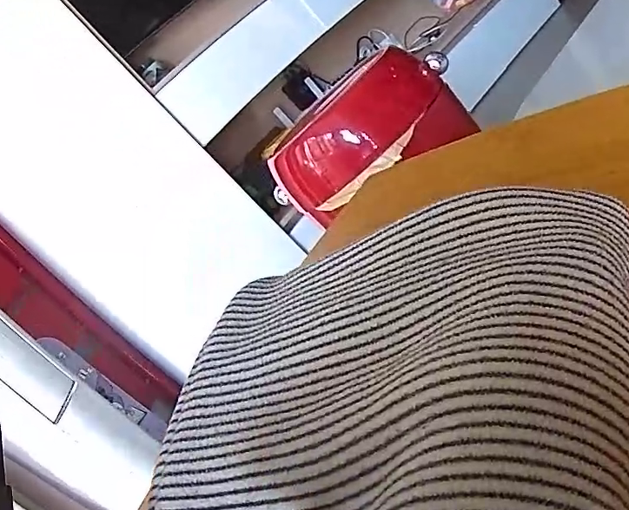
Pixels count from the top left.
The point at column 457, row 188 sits 0.40m from the camera.
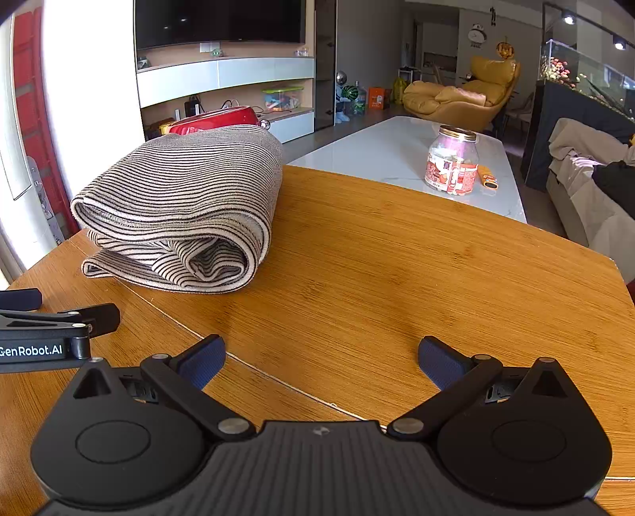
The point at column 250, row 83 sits 1.76m from the camera.
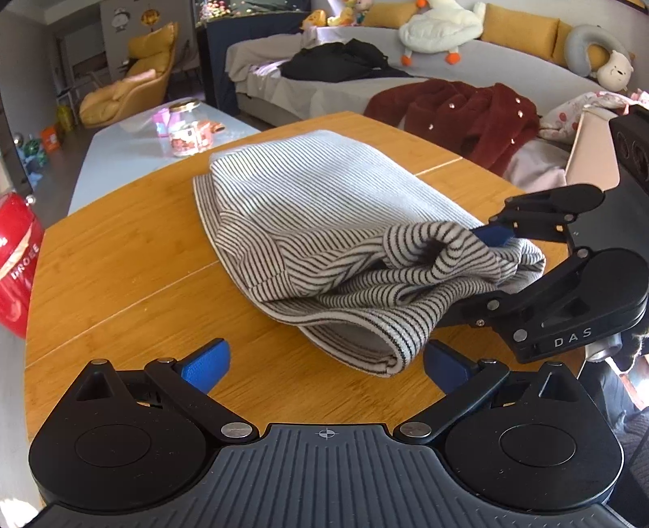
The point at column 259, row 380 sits 0.18m from the camera.
